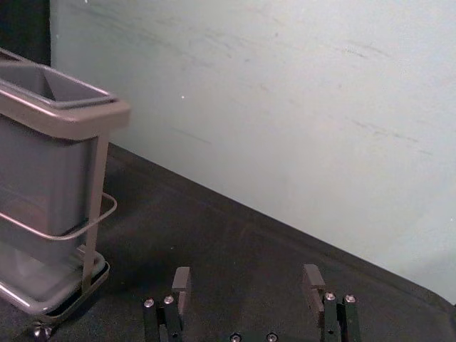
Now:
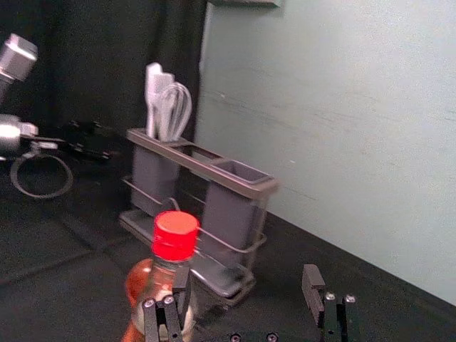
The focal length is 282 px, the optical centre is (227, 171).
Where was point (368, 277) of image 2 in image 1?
[266, 235]
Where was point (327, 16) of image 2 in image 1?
out of view
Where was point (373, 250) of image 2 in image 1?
[268, 195]
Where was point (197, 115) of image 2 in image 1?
[52, 28]
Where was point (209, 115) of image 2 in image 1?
[69, 28]
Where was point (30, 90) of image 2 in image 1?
out of view
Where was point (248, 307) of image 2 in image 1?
[93, 318]
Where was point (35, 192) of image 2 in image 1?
out of view
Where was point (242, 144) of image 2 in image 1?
[119, 72]
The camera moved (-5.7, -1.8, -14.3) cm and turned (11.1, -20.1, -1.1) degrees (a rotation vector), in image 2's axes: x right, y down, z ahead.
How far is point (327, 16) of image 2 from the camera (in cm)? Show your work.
Same point in image 1: out of view, so can't triangulate
Estimated depth ≈ 74.5 cm
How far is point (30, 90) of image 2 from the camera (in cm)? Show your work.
Same point in image 1: out of view, so can't triangulate
Estimated depth ≈ 75.7 cm
